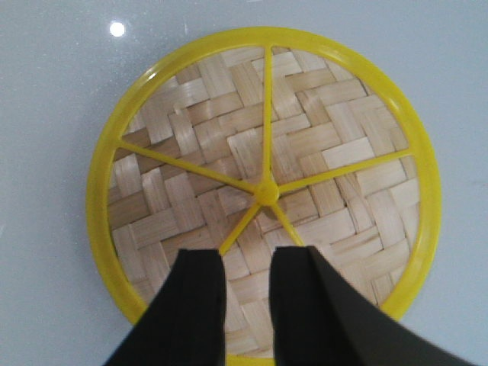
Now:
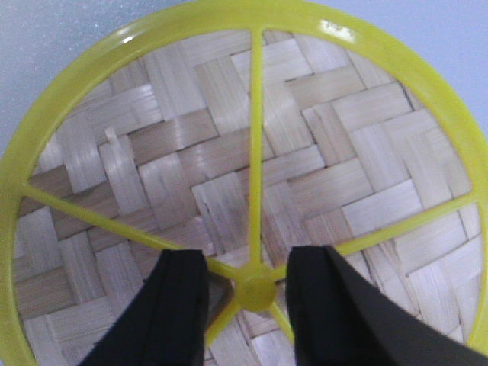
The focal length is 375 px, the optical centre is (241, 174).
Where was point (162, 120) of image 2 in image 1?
[209, 98]
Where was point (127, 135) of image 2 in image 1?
[187, 108]
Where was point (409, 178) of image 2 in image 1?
[365, 136]
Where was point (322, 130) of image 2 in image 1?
[308, 105]
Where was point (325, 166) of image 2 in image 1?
[311, 126]
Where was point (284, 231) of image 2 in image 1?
[285, 164]
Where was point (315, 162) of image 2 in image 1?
[304, 123]
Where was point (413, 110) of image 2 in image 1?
[367, 95]
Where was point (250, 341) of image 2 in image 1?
[263, 235]
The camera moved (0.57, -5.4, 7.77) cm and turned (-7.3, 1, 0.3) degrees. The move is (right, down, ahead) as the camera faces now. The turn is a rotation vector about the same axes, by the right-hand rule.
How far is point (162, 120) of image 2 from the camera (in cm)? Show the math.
Match in image 1: (209, 98)
Lens distortion: small
Corrected for the turn = (209, 98) rotated by (7.3, -1, -0.3) degrees = (201, 47)
Parallax in y = 47 - 120 = -73 px
Pixels from centre = 47 - 174 = -127 px
Depth = (focal length * move down - pixels from centre * move ahead) / parallax = (375 * (-5.4) - (-127) * 7.77) / (-73) = (-2025 - (-986.79)) / (-73) = -1038.21 / (-73) = 14.2 cm
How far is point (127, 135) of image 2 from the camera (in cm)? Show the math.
Match in image 1: (187, 108)
Lens distortion: small
Corrected for the turn = (187, 108) rotated by (7.3, -1, -0.3) degrees = (178, 57)
Parallax in y = 57 - 135 = -78 px
Pixels from centre = 57 - 174 = -117 px
Depth = (focal length * move down - pixels from centre * move ahead) / parallax = (375 * (-5.4) - (-117) * 7.77) / (-78) = (-2025 - (-909.09)) / (-78) = -1115.91 / (-78) = 14.3 cm
